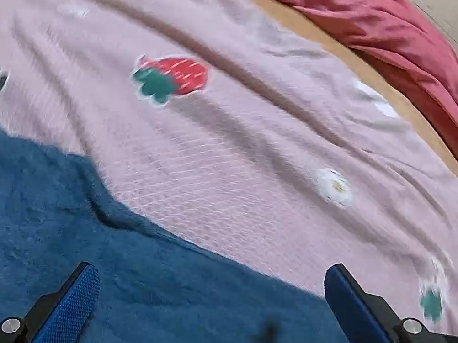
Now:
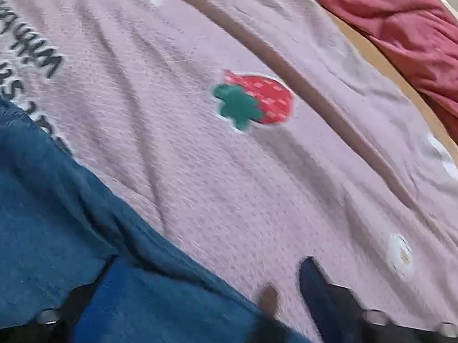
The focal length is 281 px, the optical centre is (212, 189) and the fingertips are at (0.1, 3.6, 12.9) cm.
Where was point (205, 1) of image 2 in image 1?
[124, 4]
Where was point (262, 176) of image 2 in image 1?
[183, 138]
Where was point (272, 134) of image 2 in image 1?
[189, 102]
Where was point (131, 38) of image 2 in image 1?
[62, 47]
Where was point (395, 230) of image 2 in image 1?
[325, 166]
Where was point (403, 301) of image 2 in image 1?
[348, 229]
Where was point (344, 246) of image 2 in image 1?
[273, 185]
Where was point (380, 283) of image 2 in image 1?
[321, 215]
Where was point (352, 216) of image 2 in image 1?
[275, 158]
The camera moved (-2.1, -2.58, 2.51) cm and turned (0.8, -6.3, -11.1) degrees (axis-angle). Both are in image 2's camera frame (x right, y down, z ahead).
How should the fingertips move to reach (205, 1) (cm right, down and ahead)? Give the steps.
Same point in image 1: (124, 4)
Lens distortion: too large to triangulate
Depth by eye ≈ 22.4 cm
Right of the camera ≈ -0.6 cm
Down from the camera ≈ -17.9 cm
From the fingertips = (right, down, depth) - fingertips = (-0.6, -17.9, 22.4) - (0.1, 3.6, 12.9) = (-0.7, -21.5, 9.5) cm
Between the fingers? no
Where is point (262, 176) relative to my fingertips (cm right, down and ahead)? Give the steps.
Same point in image 1: (183, 138)
Lens distortion: small
With the camera's turn undone = (183, 138) rotated by (-0.8, 6.3, 11.1) degrees = (224, 141)
Disparity in x = 224 - 262 = -38 px
Pixels from centre = 224 - 212 = 12 px
Depth = (focal length × move right - pixels from centre × move ahead) / disparity = (281 × (-2.1) - 12 × 2.51) / (-38) = (-590.1 - 30.12) / (-38) = -620.22 / (-38) = 16.3 cm
Right of the camera = (x - centre x) × depth / focal length = (262 - 212) × 16.3 / 281 = 2.9 cm
Down from the camera = (y - centre y) × depth / focal length = (176 - 189) × 16.3 / 281 = -0.8 cm
From the fingertips = (right, down, depth) - fingertips = (2.9, -0.8, 16.3) - (0.1, 3.6, 12.9) = (2.8, -4.4, 3.4) cm
Between the fingers? no
